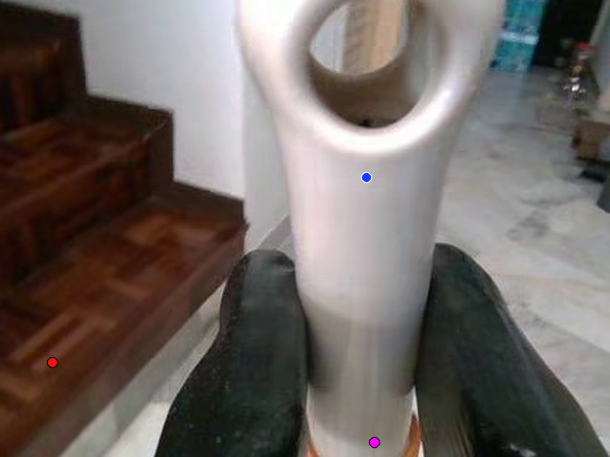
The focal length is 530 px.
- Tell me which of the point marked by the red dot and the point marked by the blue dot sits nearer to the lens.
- The point marked by the blue dot
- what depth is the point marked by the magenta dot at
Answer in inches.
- Approx. 3.8 in
